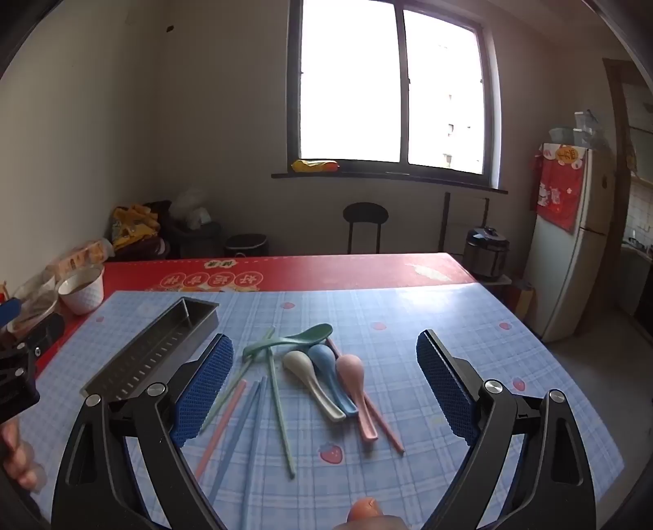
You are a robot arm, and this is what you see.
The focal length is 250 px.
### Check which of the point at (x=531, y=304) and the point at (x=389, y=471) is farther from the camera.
The point at (x=531, y=304)

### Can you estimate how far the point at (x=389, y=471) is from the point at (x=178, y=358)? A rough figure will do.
~32 cm

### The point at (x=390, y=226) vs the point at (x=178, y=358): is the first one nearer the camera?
No

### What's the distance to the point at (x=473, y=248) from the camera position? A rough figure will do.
~120 cm

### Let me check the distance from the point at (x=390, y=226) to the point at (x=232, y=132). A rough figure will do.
~107 cm

